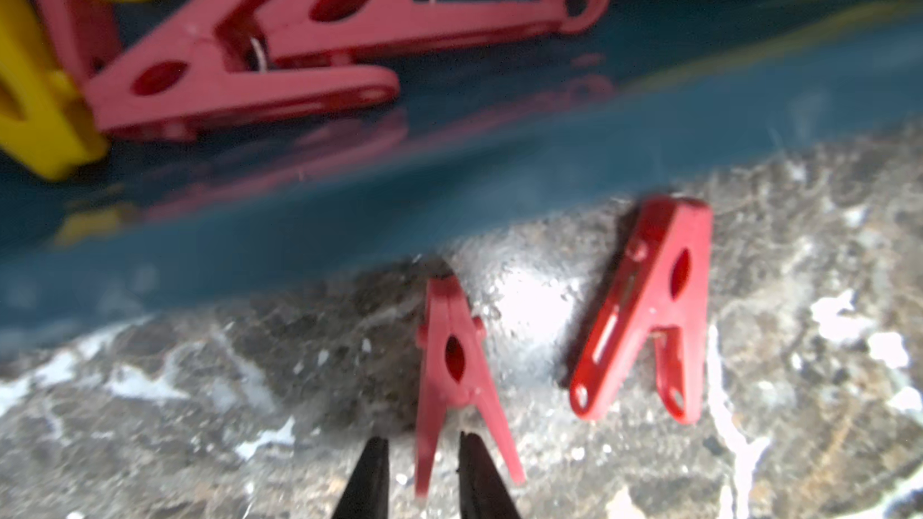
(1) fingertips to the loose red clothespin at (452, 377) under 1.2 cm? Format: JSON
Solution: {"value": false}
